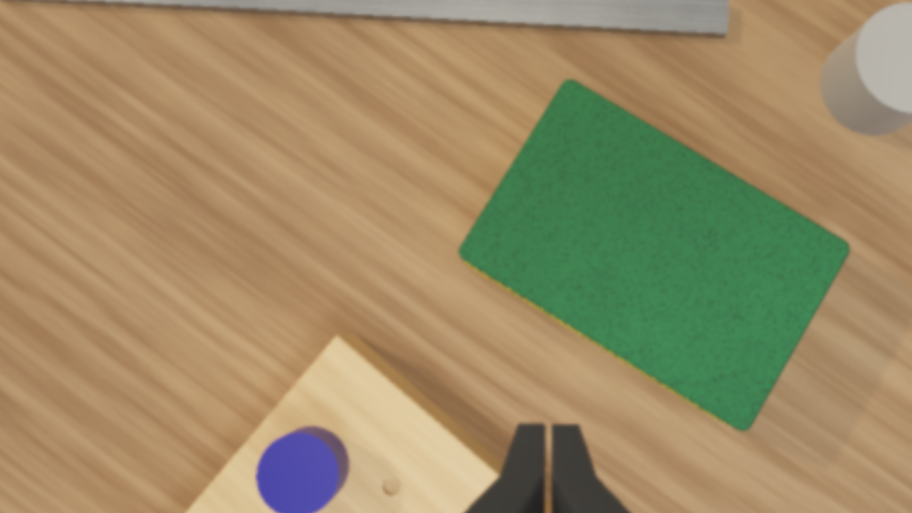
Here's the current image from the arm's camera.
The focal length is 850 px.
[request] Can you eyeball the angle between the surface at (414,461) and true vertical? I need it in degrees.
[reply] 90 degrees
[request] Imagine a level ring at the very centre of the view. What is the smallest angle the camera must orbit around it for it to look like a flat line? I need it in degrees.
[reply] 84 degrees
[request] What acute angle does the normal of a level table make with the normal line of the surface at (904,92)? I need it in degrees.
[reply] 0 degrees
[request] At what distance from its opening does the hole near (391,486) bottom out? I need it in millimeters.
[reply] 3 mm
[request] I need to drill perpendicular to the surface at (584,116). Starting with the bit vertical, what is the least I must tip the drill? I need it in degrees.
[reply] 0 degrees
